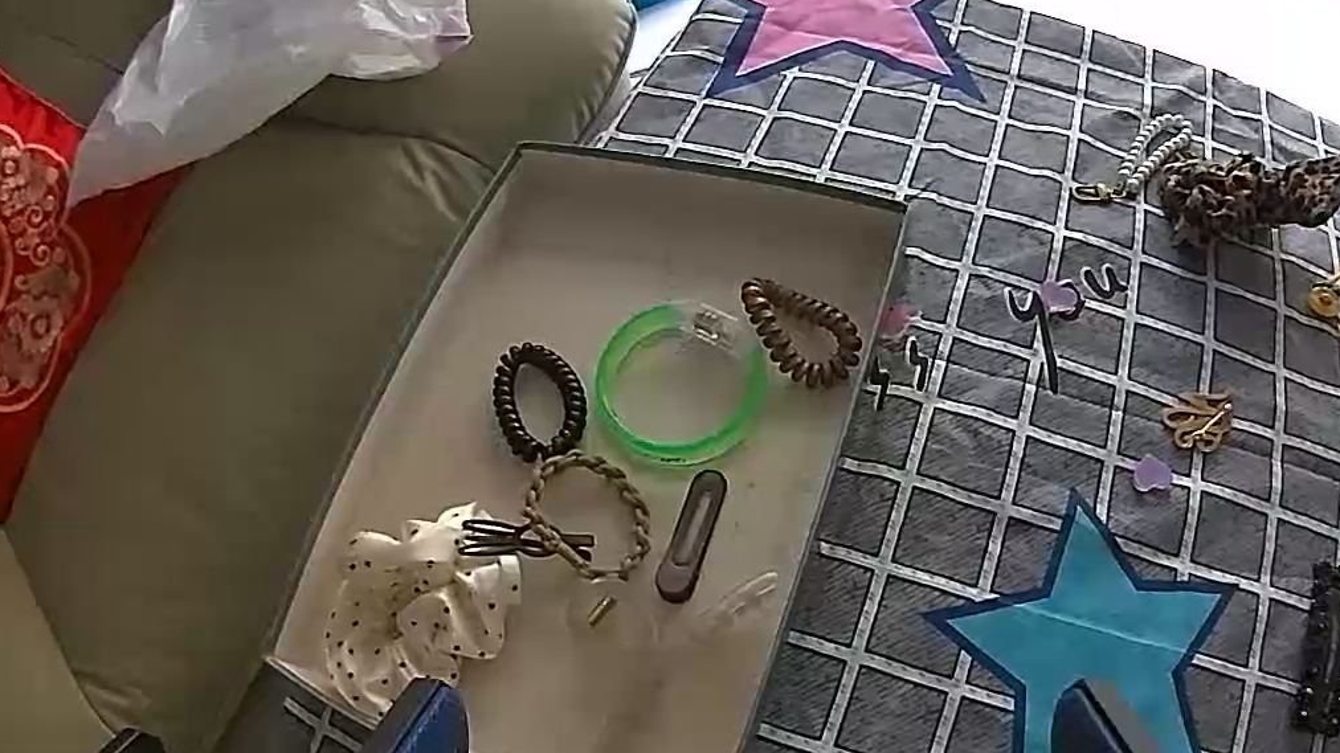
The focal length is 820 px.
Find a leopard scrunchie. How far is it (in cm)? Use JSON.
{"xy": [1255, 192], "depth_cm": 34.1}
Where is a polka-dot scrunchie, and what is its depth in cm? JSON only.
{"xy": [421, 602], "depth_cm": 30.9}
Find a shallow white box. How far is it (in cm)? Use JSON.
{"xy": [673, 205], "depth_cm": 39.8}
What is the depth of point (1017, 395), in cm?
35.7
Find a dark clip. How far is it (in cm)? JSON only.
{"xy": [693, 549], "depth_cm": 33.6}
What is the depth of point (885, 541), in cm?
33.7
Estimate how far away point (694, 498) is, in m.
0.347
